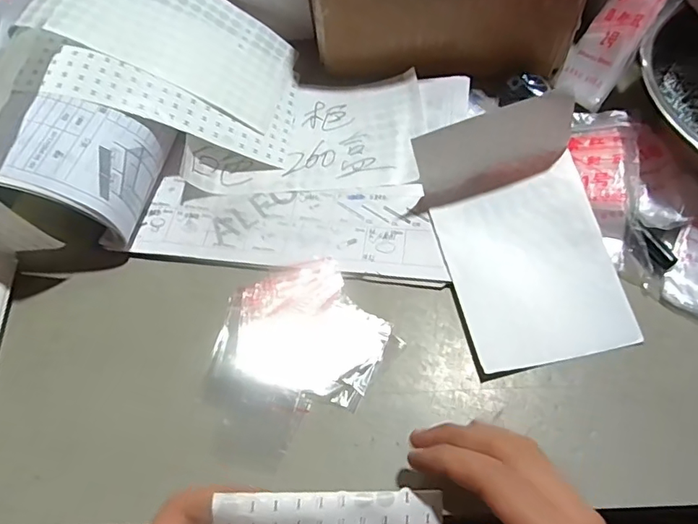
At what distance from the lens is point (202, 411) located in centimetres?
35.3

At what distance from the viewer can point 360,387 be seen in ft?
1.158

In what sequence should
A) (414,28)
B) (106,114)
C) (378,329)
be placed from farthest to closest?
(414,28)
(106,114)
(378,329)

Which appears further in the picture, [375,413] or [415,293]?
[415,293]

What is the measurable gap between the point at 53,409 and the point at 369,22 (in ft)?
1.327

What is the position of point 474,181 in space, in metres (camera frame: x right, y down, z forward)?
(0.105, -0.067, 0.416)

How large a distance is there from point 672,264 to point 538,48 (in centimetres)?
24.1

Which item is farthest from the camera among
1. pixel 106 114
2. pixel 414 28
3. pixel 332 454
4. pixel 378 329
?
pixel 414 28

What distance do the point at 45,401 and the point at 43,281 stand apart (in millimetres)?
104

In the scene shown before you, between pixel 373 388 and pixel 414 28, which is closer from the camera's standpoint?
pixel 373 388

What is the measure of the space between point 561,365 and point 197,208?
12.44 inches

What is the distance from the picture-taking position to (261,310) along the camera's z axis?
379 mm

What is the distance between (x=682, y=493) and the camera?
308 mm

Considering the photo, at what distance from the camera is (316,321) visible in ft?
1.227

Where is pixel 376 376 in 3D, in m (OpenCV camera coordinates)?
(0.020, 0.082, 0.356)

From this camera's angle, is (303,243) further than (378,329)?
Yes

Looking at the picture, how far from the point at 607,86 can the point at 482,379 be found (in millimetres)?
293

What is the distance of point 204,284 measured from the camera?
400 millimetres

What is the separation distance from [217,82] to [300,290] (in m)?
0.210

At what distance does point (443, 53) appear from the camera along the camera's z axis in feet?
1.603

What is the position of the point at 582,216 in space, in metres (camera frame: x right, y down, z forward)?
(0.188, -0.036, 0.393)

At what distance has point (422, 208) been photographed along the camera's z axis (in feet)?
1.394

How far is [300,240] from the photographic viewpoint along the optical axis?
41.7 centimetres
